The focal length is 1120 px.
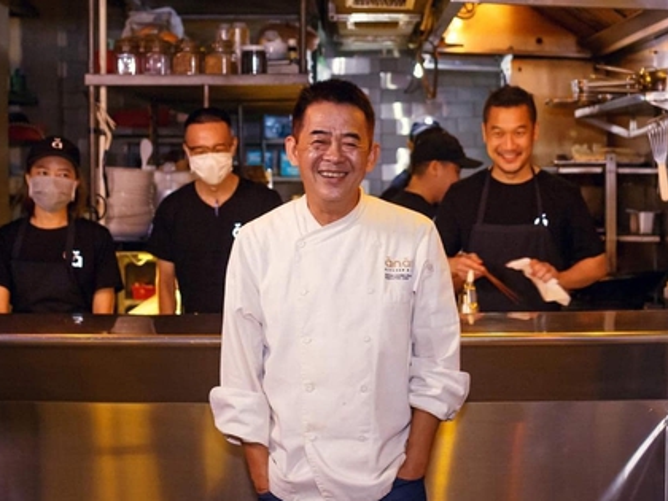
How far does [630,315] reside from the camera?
3.02 metres

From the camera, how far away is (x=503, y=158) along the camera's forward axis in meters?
3.55

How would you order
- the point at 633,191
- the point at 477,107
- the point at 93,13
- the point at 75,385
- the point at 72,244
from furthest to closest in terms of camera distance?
the point at 477,107
the point at 633,191
the point at 93,13
the point at 72,244
the point at 75,385

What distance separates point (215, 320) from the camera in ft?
9.54

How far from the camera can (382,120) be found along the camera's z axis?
29.1 ft

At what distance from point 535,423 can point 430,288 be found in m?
0.82

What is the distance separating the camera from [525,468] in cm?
281

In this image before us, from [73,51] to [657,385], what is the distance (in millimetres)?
6607

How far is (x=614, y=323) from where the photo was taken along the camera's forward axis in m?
2.83

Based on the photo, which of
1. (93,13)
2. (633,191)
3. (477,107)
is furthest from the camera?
(477,107)

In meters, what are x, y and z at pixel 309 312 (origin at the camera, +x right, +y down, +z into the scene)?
(-0.05, 0.12, 2.08)

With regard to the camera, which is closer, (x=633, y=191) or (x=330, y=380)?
(x=330, y=380)

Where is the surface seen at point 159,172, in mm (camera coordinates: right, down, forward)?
(-767, -343, 4921)

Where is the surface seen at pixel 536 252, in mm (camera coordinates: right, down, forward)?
(644, 5, 3589)

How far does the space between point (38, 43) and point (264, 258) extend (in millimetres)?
6731

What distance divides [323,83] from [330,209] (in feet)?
0.78

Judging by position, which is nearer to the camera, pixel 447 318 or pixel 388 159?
pixel 447 318

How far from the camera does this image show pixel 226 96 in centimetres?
546

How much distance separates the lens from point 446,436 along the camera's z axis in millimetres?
2806

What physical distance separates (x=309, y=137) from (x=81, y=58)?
6807 mm

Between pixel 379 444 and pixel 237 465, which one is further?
pixel 237 465

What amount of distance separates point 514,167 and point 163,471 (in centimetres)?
149

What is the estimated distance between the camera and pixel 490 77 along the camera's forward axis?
28.7 ft
